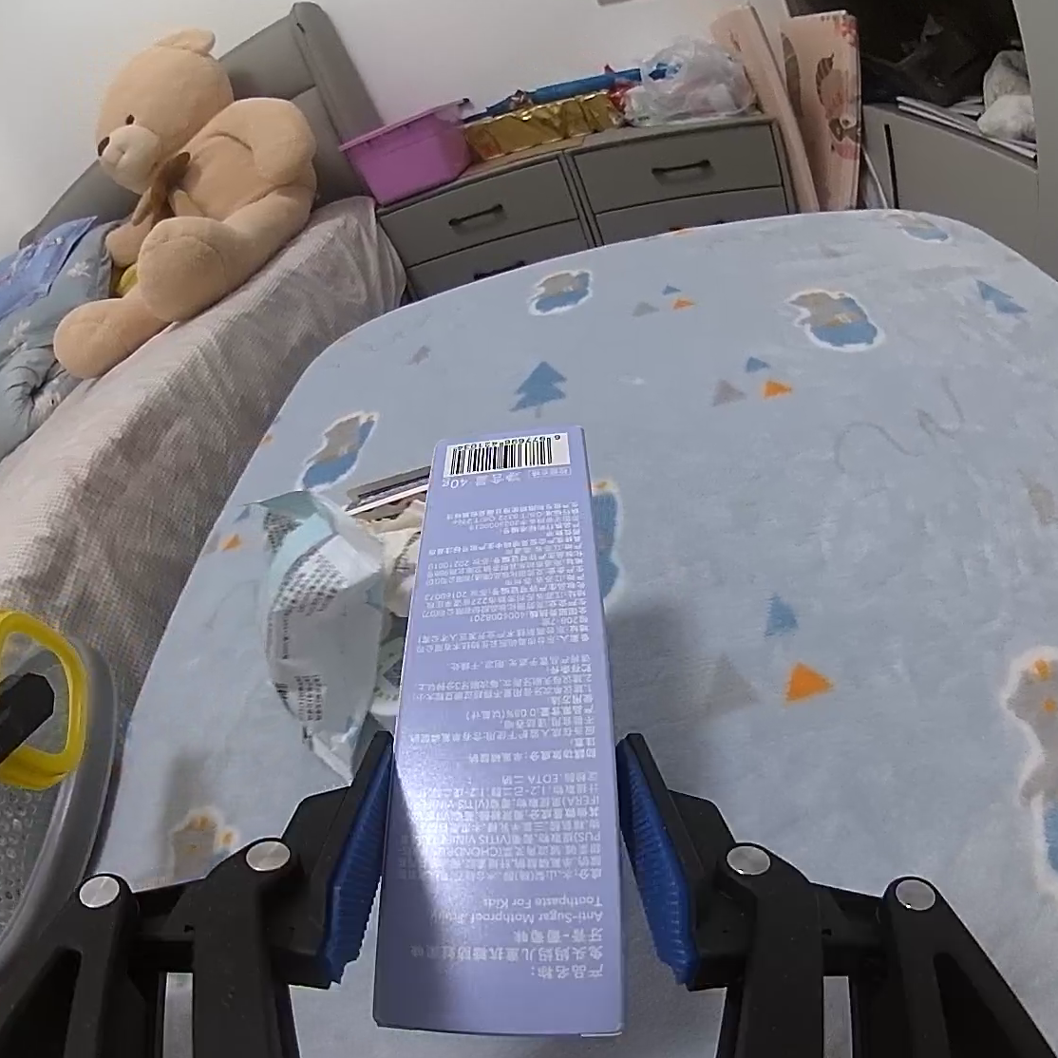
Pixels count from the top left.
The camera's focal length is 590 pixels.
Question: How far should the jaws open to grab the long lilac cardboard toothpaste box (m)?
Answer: 0.043

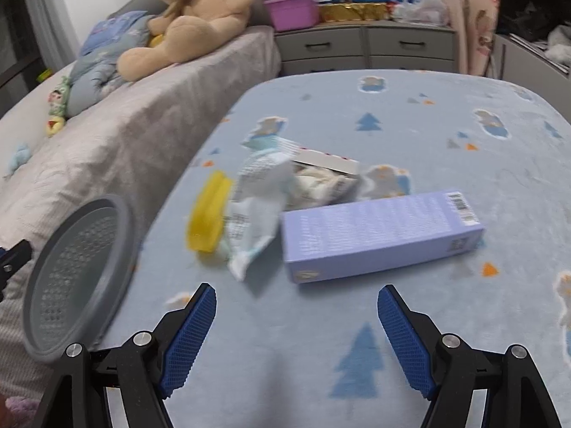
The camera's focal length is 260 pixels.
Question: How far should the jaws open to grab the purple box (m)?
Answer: 0.052

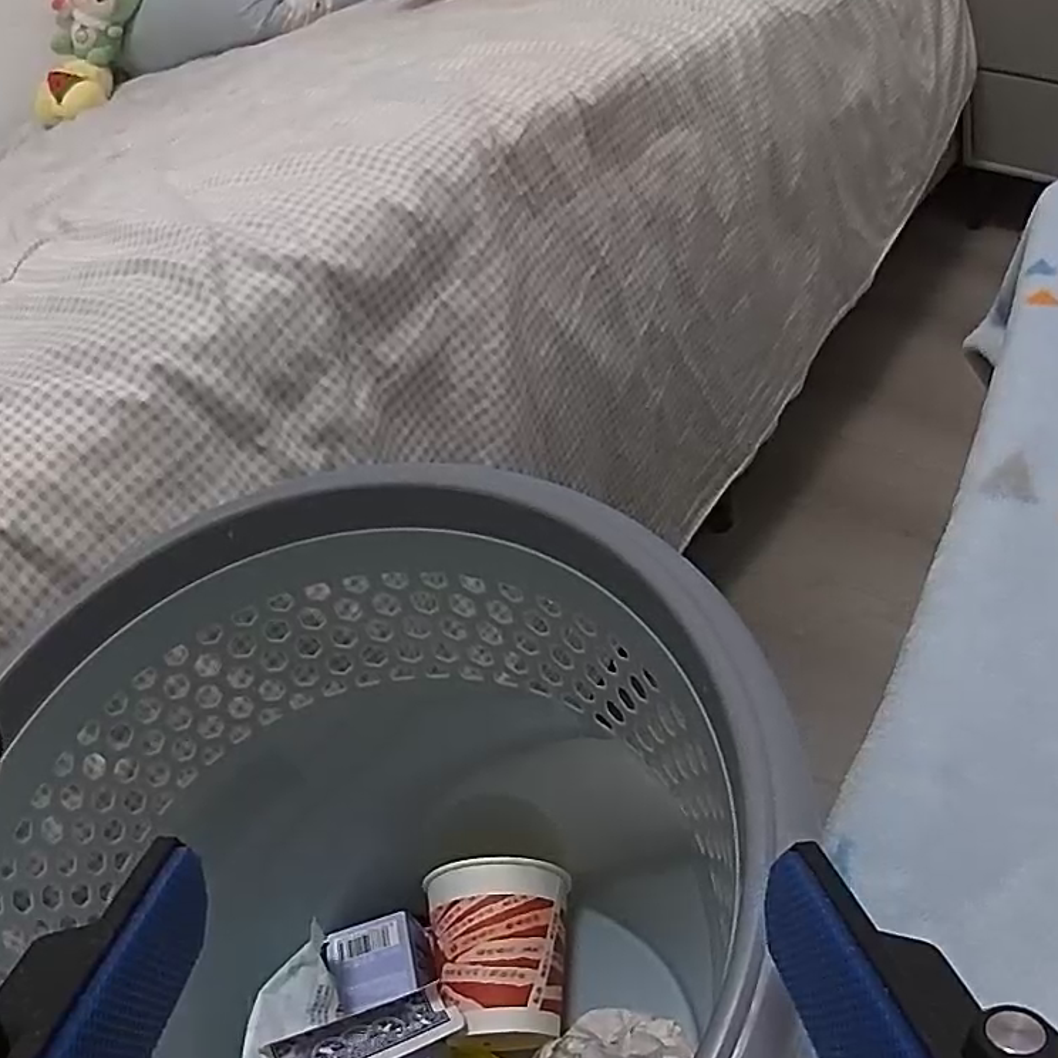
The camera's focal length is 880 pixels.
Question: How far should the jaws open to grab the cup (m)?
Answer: 0.060

